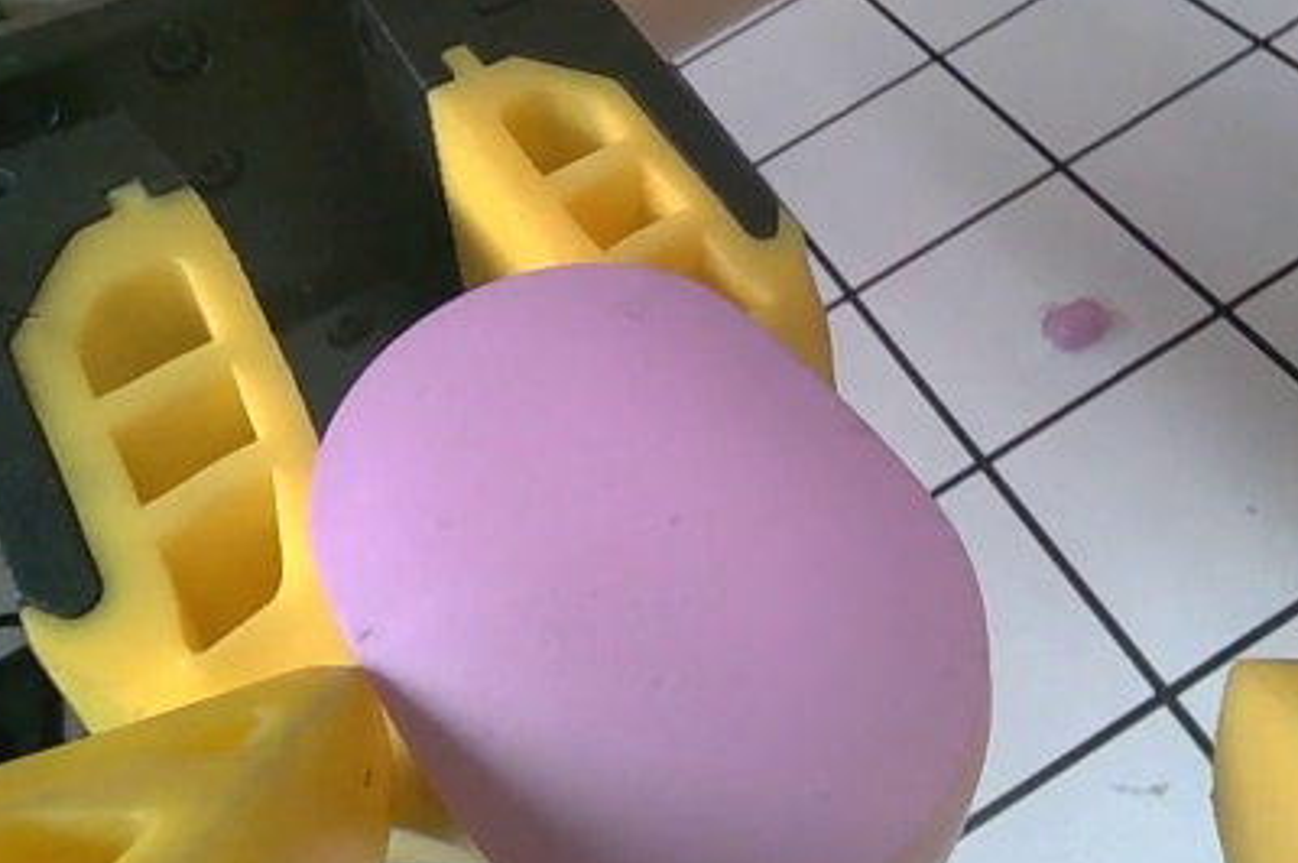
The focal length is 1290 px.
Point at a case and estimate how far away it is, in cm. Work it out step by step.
Position in the image: (650, 621)
Edge pixels: (444, 800), (881, 442)
Apparent size = √((881 - 444)² + (800 - 442)²) = 565 px
Physical size ≈ 3.9 cm
Depth = focal length · physical size / apparent size = 1290 · 3.9 / 565 = 8.9 cm
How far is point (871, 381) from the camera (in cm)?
47.7
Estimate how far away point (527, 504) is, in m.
0.092
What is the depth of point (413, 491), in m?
0.095
